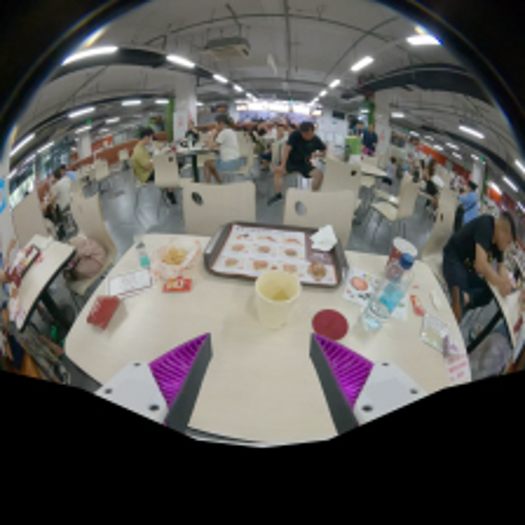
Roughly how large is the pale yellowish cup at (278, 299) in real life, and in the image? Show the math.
Actual size ≈ 12.2 cm
Endpoints: (278, 270), (278, 326)
Apparent size = 326 − 270 = 56 px
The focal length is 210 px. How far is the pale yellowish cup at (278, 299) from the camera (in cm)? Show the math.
Depth = focal length × actual size ÷ apparent size = 210 × 12.2 ÷ 56 = 45.8 cm
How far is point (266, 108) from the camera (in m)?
5.845
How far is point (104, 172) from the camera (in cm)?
310.2
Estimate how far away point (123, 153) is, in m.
4.115
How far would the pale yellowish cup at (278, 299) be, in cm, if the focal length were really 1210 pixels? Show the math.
Depth = focal length × actual size ÷ apparent size = 1210 × 12.2 ÷ 56 = 263.6 cm
